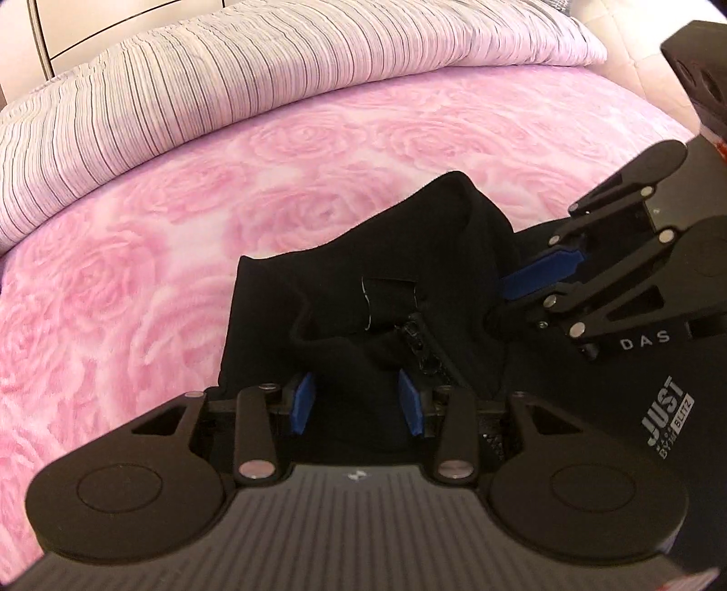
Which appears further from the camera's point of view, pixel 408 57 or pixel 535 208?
pixel 408 57

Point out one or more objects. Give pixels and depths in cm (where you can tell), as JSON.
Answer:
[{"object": "black garment", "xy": [364, 282]}, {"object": "striped pillow", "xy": [227, 77], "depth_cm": 27.9}]

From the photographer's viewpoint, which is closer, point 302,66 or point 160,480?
point 160,480

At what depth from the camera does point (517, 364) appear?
6.48 inches

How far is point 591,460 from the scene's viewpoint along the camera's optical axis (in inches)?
2.18

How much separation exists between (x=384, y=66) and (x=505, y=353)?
1.246ft

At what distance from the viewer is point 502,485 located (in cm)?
5.4

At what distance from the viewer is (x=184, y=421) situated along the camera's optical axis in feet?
0.25

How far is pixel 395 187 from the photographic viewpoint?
267 millimetres

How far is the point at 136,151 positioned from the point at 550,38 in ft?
2.56

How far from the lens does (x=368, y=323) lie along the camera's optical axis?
16.7 centimetres

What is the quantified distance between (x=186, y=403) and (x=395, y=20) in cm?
49.4

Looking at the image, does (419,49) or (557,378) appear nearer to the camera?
(557,378)

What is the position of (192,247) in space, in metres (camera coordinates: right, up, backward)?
(-0.126, 0.039, -0.230)

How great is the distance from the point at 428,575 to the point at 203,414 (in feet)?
0.24

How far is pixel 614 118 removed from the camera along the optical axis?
0.42 metres

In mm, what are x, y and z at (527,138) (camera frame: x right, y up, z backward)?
(199, 192, -335)

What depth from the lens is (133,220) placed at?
25.1 centimetres
